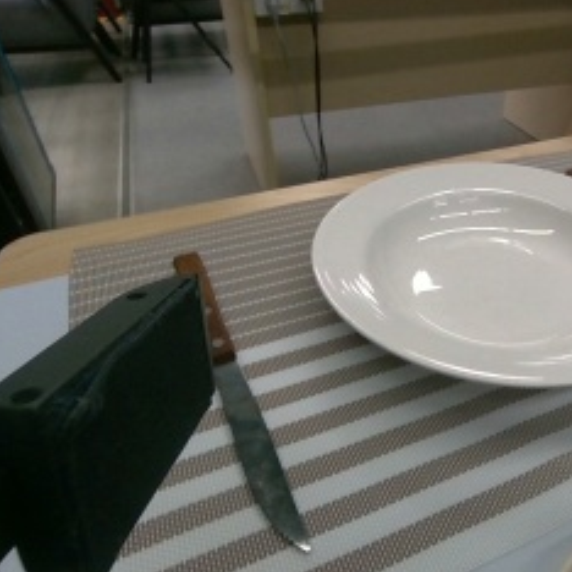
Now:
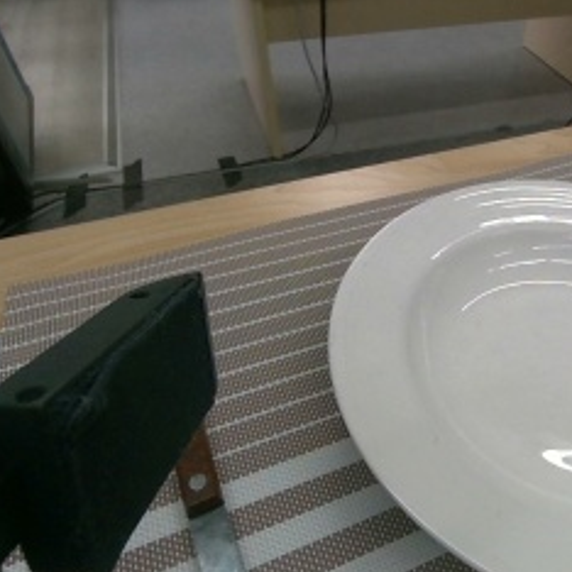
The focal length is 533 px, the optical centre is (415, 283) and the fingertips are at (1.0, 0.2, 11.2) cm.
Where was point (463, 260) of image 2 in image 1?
[409, 213]
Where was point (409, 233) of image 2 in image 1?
[367, 199]
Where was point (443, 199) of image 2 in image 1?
[391, 179]
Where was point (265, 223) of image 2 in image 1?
[264, 213]
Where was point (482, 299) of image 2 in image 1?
[425, 239]
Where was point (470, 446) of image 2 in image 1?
[419, 316]
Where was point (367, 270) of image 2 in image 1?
[337, 220]
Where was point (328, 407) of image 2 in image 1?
[318, 308]
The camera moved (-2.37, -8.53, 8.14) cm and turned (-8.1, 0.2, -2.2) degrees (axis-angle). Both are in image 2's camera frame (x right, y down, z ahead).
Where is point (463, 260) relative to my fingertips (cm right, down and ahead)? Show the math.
In image 1: (409, 213)
Lens distortion: small
Corrected for the turn = (409, 213) rotated by (8.1, -0.2, 2.2) degrees = (411, 134)
Parallax in y = 134 - 260 = -126 px
Pixels from centre = 134 - 283 = -149 px
Depth = (focal length * move down - pixels from centre * move ahead) / parallax = (533 * (-8.53) - (-149) * 8.14) / (-126) = (-4546.49 - (-1212.86)) / (-126) = -3333.63 / (-126) = 26.5 cm
Right of the camera = (x - centre x) * depth / focal length = (463 - 415) * 26.5 / 533 = 2.4 cm
Down from the camera = (y - centre y) * depth / focal length = (260 - 283) * 26.5 / 533 = -1.1 cm
From the fingertips = (right, down, depth) - fingertips = (2.4, -1.1, 26.5) - (1.0, 0.2, 11.2) = (1.4, -1.3, 15.3) cm
Would the fingertips close on that exact spot? no
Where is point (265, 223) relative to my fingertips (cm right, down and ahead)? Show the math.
In image 1: (264, 213)
Lens distortion: small
Corrected for the turn = (264, 213) rotated by (8.1, -0.2, 2.2) degrees = (262, 128)
Parallax in y = 128 - 223 = -95 px
Pixels from centre = 128 - 283 = -155 px
Depth = (focal length * move down - pixels from centre * move ahead) / parallax = (533 * (-8.53) - (-155) * 8.14) / (-95) = (-4546.49 - (-1261.7)) / (-95) = -3284.79 / (-95) = 34.6 cm
Right of the camera = (x - centre x) * depth / focal length = (265 - 415) * 34.6 / 533 = -9.7 cm
Down from the camera = (y - centre y) * depth / focal length = (223 - 283) * 34.6 / 533 = -3.9 cm
From the fingertips = (right, down, depth) - fingertips = (-9.7, -3.9, 34.6) - (1.0, 0.2, 11.2) = (-10.7, -4.1, 23.4) cm
Would the fingertips close on that exact spot? no
